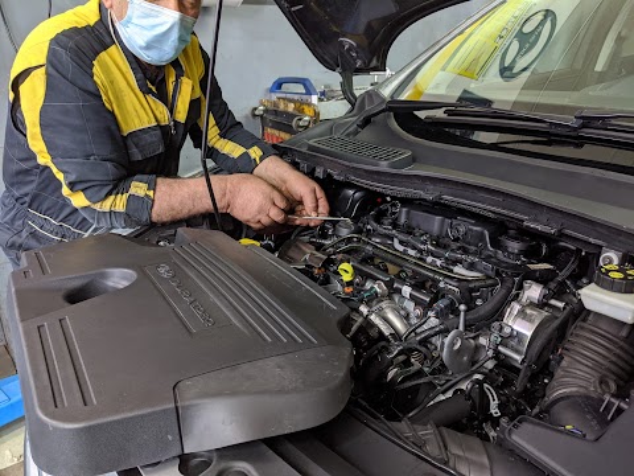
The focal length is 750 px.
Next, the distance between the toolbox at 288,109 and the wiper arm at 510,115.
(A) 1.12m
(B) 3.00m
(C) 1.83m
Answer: C
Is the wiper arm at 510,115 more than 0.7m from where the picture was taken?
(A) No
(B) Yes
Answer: B
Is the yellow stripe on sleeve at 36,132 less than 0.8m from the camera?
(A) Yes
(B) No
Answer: B
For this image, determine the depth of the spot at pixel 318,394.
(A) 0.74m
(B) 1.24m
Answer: B
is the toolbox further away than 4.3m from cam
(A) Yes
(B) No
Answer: B
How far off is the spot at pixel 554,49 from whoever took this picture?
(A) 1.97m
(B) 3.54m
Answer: A
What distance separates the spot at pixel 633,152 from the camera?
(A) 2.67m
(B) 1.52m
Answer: B
